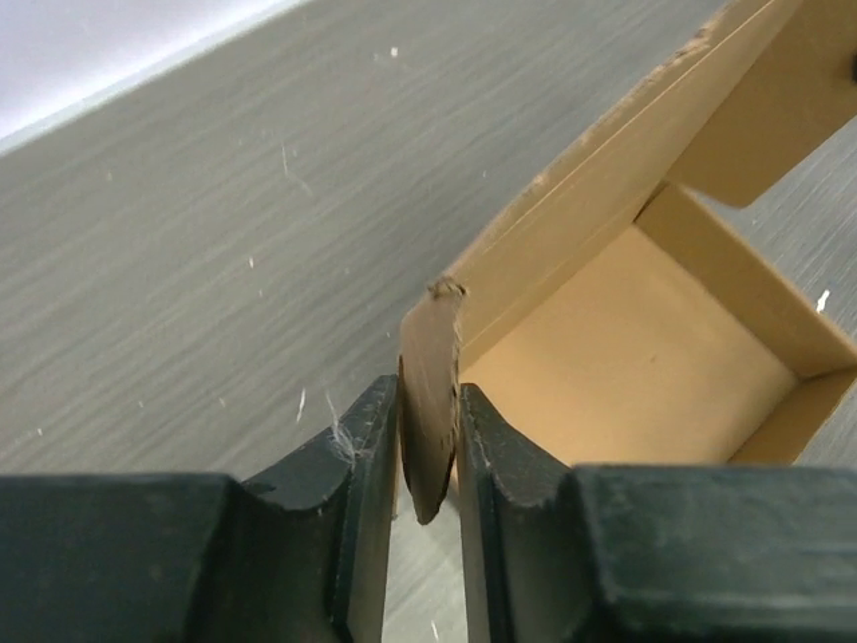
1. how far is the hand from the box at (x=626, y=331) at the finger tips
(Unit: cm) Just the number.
30.9
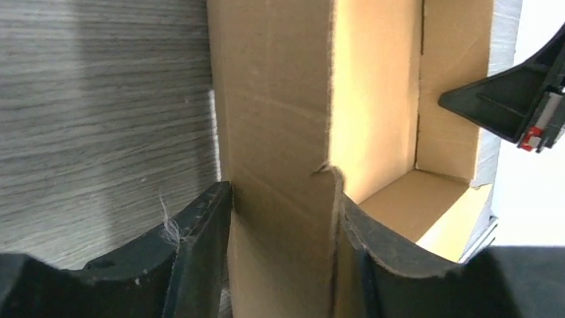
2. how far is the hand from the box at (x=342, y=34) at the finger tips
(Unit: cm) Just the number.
15.5
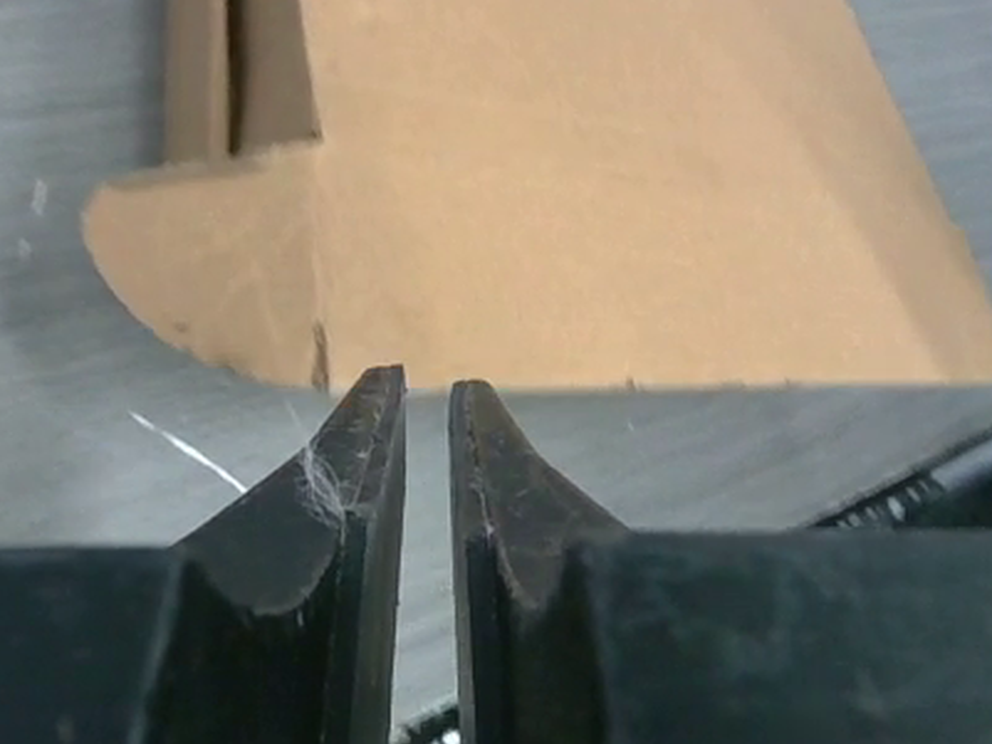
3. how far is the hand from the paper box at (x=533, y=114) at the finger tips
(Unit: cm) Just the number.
13.1
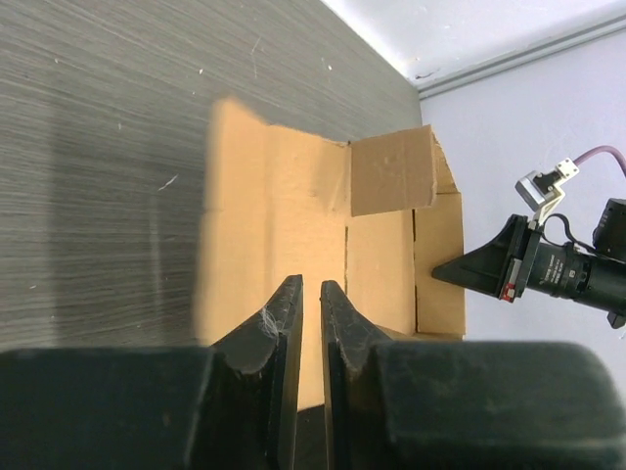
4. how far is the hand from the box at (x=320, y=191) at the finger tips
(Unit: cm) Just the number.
13.0
